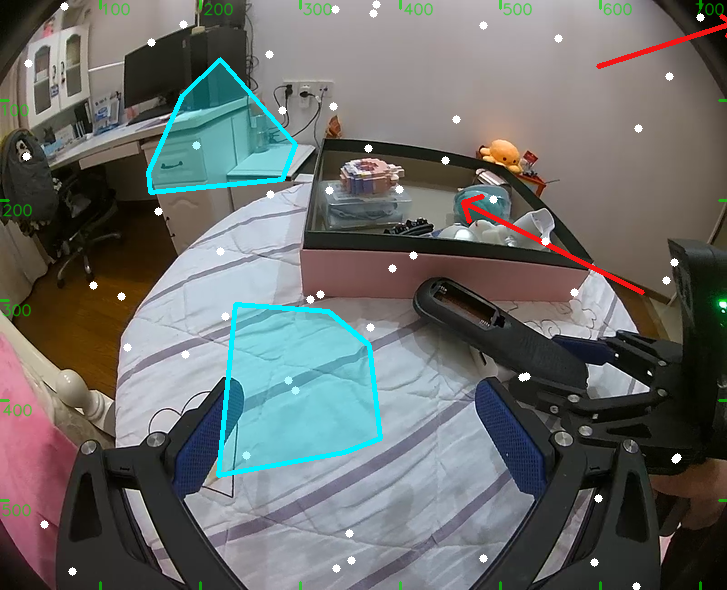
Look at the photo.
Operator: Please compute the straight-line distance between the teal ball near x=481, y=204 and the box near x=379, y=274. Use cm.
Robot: approximately 17.0cm
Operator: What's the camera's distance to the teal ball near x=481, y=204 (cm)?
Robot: approximately 28.1cm
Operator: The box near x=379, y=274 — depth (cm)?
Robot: approximately 20.7cm
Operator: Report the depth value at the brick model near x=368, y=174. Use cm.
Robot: approximately 24.8cm
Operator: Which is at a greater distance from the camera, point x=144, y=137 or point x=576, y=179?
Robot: point x=576, y=179
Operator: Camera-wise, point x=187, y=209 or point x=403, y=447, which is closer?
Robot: point x=403, y=447
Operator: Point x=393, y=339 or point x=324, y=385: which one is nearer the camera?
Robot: point x=324, y=385
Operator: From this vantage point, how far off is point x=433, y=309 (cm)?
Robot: approximately 18.5cm
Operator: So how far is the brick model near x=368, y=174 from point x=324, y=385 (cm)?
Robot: approximately 19.2cm
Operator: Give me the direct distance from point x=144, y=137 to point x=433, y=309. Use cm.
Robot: approximately 120.6cm
